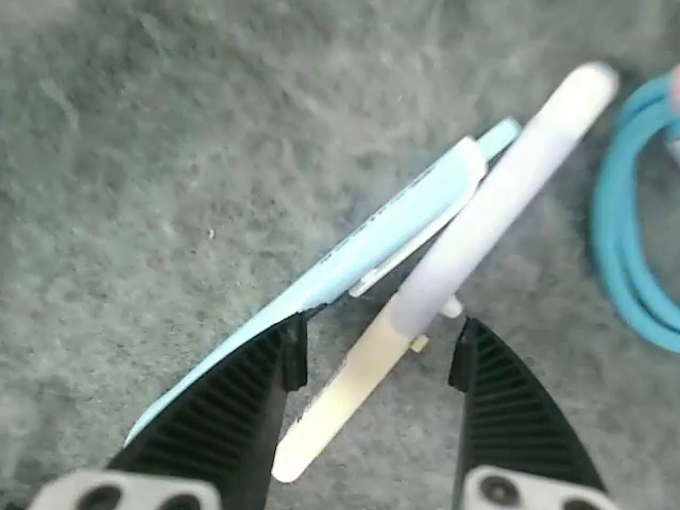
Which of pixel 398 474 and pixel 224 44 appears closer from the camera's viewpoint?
pixel 224 44

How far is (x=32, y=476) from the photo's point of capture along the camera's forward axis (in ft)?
0.517

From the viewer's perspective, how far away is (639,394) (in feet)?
0.492

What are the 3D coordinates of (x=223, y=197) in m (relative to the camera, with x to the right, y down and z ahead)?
(-0.034, -0.016, 0.127)

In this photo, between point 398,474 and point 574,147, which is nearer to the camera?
point 574,147

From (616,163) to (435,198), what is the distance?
0.047 metres

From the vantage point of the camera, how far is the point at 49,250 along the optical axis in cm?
13.2

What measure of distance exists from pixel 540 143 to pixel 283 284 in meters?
0.077

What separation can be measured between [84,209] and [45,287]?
2.7cm

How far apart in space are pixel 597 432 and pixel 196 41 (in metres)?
0.163

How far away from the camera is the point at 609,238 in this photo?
130mm

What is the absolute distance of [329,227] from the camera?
0.130 m

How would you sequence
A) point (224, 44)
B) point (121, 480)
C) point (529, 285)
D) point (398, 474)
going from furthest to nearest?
point (398, 474), point (529, 285), point (224, 44), point (121, 480)

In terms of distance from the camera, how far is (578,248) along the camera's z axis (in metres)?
0.134

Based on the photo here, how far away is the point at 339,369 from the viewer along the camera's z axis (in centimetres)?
13.9

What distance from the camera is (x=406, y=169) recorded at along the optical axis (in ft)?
0.412

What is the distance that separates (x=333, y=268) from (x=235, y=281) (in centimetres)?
3.0

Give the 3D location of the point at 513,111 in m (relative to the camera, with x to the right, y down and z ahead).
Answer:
(0.041, -0.037, 0.122)

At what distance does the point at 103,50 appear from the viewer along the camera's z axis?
0.115 m

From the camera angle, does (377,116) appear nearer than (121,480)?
No

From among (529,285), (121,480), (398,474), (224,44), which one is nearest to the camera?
(121,480)

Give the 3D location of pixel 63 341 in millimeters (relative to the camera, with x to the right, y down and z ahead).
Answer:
(-84, 25, 141)

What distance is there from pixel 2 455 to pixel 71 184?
9.7cm
